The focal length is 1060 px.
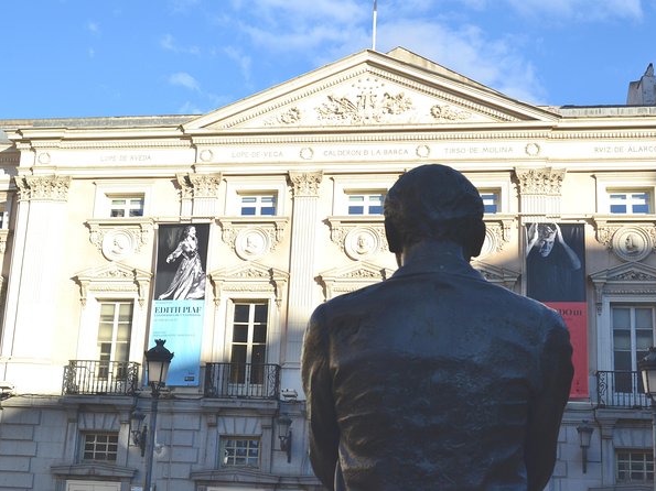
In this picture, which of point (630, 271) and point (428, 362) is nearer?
point (428, 362)

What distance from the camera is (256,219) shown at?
27147 millimetres

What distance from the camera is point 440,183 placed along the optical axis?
2909mm

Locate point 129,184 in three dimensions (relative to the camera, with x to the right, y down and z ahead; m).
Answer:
(-5.34, -1.65, 28.47)

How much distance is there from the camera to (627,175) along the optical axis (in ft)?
86.4

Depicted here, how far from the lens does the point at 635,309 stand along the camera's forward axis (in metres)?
25.4

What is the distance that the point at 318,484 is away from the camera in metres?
24.3

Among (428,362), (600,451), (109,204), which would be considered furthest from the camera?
(109,204)

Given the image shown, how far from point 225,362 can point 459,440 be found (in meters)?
23.9

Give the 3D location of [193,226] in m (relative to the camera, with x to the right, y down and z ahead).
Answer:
(-3.47, -0.50, 27.32)

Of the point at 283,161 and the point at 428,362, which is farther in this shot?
the point at 283,161

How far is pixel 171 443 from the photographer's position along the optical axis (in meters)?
25.8

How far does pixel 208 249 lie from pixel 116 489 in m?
6.36

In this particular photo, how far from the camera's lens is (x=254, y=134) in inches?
1095

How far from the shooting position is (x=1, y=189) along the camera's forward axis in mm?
29529

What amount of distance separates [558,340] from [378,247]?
77.5ft

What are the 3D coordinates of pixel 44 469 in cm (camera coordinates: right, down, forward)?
(-702, 556, 2621)

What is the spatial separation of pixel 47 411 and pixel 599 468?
13485mm

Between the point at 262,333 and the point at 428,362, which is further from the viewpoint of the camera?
the point at 262,333

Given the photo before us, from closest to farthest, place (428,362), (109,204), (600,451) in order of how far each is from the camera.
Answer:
1. (428,362)
2. (600,451)
3. (109,204)

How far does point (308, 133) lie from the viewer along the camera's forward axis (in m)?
27.6

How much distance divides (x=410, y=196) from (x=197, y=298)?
24.1 m

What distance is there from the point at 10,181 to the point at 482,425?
2854 centimetres
